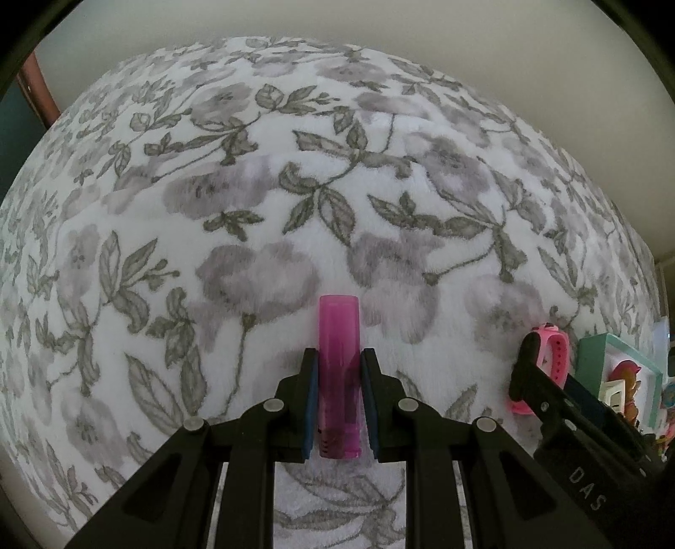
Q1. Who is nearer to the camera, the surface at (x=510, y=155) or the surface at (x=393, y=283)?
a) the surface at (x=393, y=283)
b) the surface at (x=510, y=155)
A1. a

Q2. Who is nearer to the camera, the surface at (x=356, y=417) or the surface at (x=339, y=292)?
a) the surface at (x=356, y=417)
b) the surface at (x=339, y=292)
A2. a

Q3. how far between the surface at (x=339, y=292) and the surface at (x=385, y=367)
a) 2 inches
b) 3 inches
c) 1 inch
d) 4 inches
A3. a

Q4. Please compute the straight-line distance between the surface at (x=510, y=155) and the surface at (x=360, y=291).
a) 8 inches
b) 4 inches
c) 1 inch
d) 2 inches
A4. a

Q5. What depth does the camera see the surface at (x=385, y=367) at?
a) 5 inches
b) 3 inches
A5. a

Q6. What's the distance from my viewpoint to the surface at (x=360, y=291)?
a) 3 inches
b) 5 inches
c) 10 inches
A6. b

